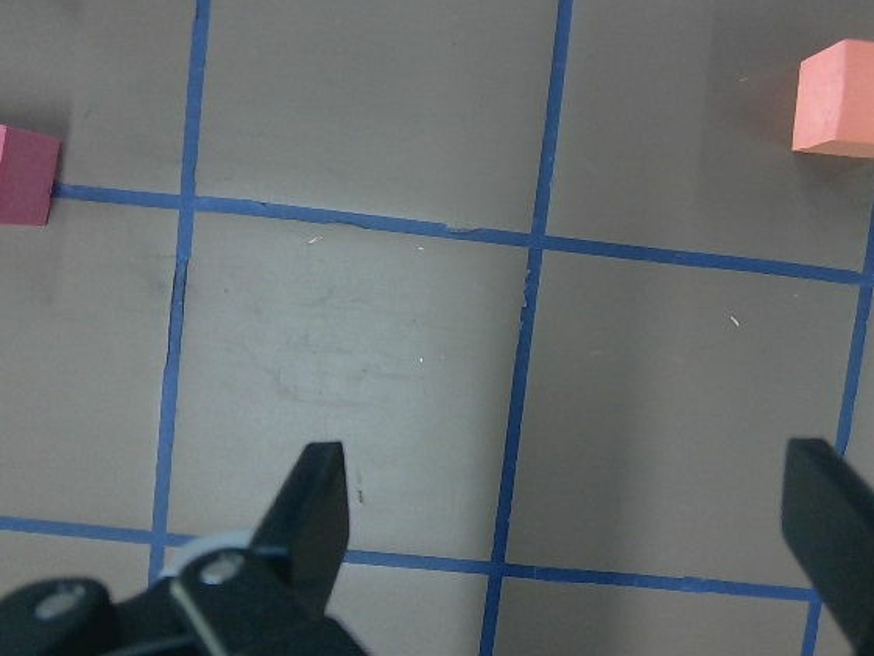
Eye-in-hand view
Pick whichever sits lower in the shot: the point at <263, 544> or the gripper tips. The point at <263, 544>
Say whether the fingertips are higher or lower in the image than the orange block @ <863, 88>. Lower
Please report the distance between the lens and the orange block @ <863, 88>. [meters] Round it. Approx. 0.45 m
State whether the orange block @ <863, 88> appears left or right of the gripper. Right
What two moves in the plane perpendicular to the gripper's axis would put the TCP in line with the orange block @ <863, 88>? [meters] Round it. Right by 0.20 m / up by 0.09 m
